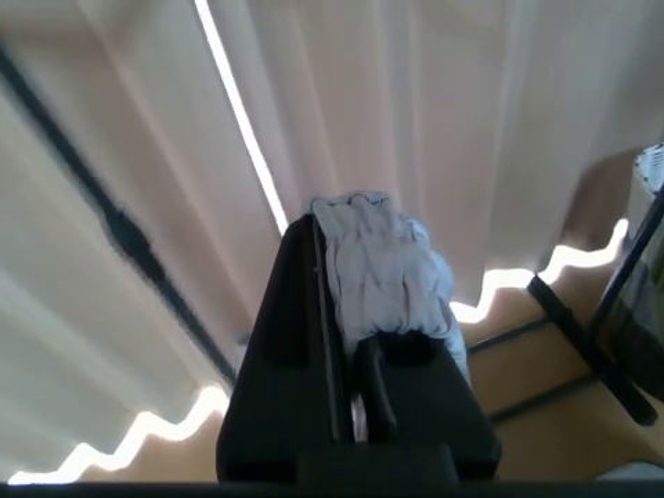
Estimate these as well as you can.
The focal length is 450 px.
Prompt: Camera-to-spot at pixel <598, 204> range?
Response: 42.5 inches from the camera.

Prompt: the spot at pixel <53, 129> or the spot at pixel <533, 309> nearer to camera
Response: Looks like the spot at pixel <53, 129>.

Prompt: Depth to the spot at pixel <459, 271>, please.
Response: Maybe 41.7 inches.

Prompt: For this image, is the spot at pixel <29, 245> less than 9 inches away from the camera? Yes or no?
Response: No.

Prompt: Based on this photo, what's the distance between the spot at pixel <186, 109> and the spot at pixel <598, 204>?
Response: The distance is about 37.6 inches.

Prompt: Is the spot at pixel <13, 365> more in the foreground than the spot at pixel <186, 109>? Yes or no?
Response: No.

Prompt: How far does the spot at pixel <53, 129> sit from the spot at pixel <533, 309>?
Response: It's about 45.0 inches.

